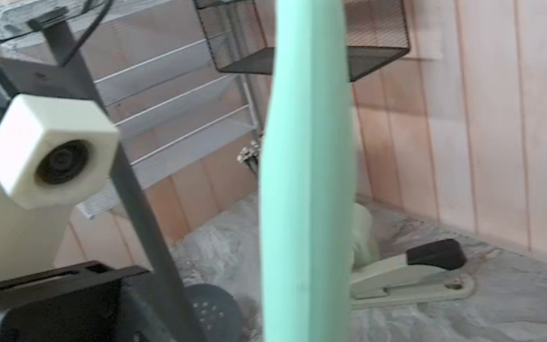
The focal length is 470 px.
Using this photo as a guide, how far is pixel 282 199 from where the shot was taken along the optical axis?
6.2 cm

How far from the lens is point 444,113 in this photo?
64.1cm

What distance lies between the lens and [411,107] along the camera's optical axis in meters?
0.687

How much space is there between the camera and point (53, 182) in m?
0.174

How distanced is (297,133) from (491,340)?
519mm

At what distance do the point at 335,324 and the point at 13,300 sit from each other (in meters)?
0.151

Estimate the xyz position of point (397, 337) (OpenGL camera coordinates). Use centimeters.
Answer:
(14.3, -17.5, -54.0)

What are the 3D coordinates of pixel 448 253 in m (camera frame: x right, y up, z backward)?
(0.206, -0.089, -0.545)

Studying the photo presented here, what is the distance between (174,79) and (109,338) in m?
0.688

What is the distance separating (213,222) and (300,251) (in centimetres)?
87.2

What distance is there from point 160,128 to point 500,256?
582mm

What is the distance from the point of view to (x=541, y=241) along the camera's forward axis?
1.955ft

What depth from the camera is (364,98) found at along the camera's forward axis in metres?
0.763

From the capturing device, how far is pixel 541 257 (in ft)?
1.857

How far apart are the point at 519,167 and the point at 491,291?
0.496 feet

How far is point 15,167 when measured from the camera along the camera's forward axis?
6.42 inches

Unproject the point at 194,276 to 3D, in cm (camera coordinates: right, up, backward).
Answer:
(-12.5, -15.6, -78.4)

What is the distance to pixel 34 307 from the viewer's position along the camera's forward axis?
0.180m
